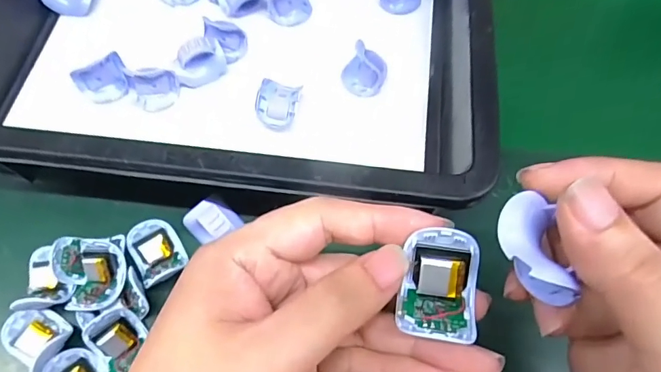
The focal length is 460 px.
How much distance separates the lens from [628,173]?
0.17 metres

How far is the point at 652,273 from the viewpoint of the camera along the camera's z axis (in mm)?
136

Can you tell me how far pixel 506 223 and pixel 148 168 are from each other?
18.5 cm

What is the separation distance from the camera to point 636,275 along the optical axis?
13.7cm

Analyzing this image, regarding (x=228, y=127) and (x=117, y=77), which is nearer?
(x=117, y=77)

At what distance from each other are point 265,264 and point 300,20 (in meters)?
0.27

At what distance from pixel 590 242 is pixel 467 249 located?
0.153 feet

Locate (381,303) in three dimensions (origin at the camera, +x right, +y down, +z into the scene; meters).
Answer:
(0.019, 0.045, 0.174)

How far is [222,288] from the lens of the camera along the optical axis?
0.546ft

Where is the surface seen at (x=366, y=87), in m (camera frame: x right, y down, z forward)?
(0.027, -0.075, 0.347)

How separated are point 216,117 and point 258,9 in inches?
3.89

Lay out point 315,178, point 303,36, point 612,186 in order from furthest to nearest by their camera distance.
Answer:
point 303,36
point 315,178
point 612,186

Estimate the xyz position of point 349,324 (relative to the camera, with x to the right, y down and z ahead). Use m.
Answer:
(0.007, 0.050, 0.164)

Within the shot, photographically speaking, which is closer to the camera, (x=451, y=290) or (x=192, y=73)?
(x=451, y=290)

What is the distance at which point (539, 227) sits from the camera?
0.538 feet

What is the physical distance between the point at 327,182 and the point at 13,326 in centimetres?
21.0

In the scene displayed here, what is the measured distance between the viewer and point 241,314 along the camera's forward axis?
0.17 metres

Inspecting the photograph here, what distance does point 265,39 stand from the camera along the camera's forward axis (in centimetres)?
38.3

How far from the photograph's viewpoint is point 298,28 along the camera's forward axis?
1.258ft

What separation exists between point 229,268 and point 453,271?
86mm

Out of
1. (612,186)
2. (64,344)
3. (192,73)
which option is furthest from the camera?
(192,73)

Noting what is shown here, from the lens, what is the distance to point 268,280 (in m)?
0.18
